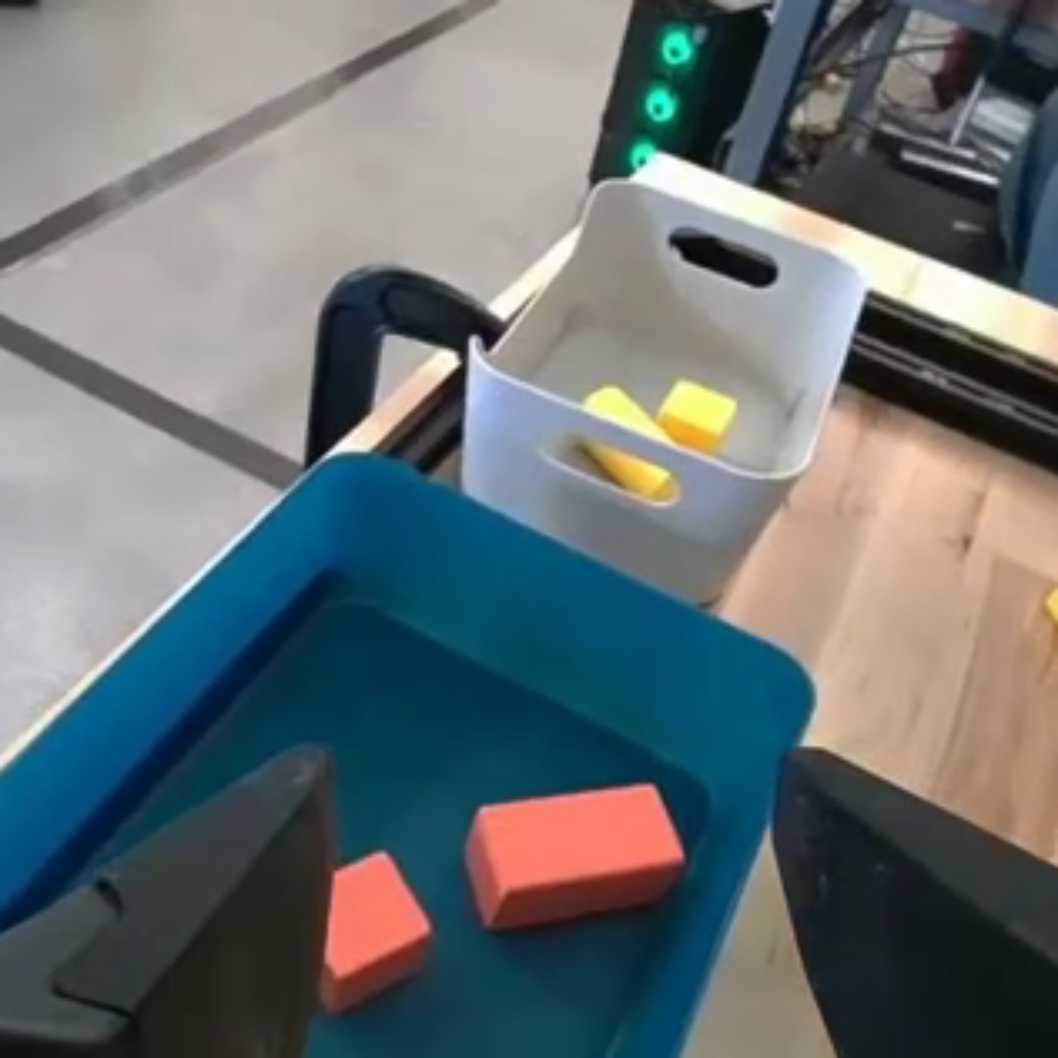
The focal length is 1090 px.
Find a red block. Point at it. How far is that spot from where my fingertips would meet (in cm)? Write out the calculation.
Where the fingertips would meet: at (576, 803), depth ≈ 11.0 cm
Red block: at (577, 855), depth ≈ 33.2 cm
Forward = object depth − fingertip depth = 33.2 − 11.0 = 22.2 cm
Right of the fingertips ≈ 2.1 cm
Down from the fingertips ≈ 5.5 cm
Distance = √(forward² + right² + down²) = √(22.2² + 2.1² + 5.5²) = 23.0 cm
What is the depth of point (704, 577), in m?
0.442
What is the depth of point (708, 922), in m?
0.317
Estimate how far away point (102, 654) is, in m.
1.408
